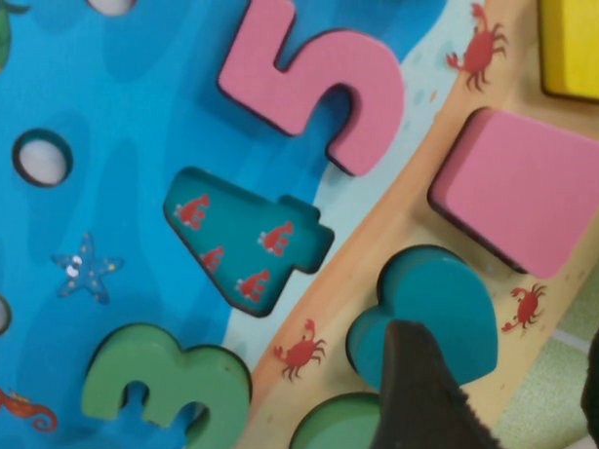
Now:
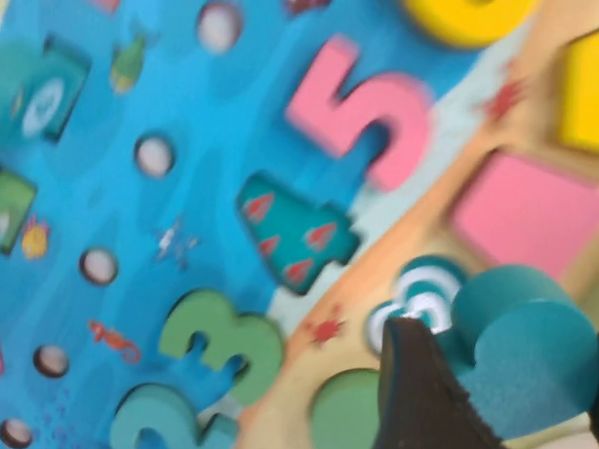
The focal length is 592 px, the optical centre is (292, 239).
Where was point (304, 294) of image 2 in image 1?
[267, 313]
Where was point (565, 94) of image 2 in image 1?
[557, 34]
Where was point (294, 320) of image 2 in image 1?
[258, 348]
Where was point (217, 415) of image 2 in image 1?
out of view
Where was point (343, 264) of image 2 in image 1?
[312, 270]
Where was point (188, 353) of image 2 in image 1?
[123, 409]
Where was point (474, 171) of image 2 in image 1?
[457, 139]
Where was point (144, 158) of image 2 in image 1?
[29, 166]
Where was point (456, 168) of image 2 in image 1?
[435, 138]
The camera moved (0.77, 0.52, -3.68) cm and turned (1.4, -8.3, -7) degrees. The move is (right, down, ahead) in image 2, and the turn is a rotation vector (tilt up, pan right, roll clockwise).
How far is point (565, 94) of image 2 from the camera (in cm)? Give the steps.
Same point in image 1: (557, 34)
Lens distortion: small
With the camera's turn undone = (557, 34) rotated by (-1.4, 8.3, 7) degrees = (690, 75)
Shift in x = 690 - 565 = 125 px
Pixels from centre = 690 - 292 = 398 px
Depth = (focal length * move right - pixels from centre * move ahead) / shift = (592 * 0.77 - 398 * (-3.68)) / 125 = (455.84 - (-1464.64)) / 125 = 1920.48 / 125 = 15.4 cm
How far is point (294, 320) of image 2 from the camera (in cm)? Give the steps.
Same point in image 1: (258, 348)
Lens distortion: small
With the camera's turn undone = (258, 348) rotated by (-1.4, 8.3, 7) degrees = (330, 363)
Shift in y = 363 - 320 = 43 px
Pixels from centre = 363 - 239 = 124 px
Depth = (focal length * move down - pixels from centre * move ahead) / shift = (592 * 0.52 - 124 * (-3.68)) / 43 = (307.84 - (-456.32)) / 43 = 764.16 / 43 = 17.8 cm
